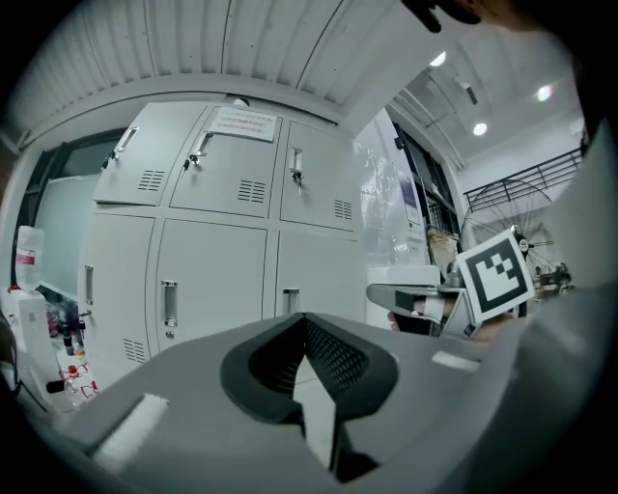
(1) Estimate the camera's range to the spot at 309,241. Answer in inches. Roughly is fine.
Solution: 16 inches
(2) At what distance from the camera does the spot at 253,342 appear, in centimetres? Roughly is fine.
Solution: 7 centimetres
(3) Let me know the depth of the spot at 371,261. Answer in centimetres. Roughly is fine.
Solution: 59 centimetres
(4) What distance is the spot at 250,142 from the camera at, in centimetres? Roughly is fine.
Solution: 38 centimetres
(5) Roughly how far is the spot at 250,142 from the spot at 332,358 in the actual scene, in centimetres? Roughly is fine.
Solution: 54 centimetres
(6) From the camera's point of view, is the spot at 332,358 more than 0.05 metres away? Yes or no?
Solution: yes
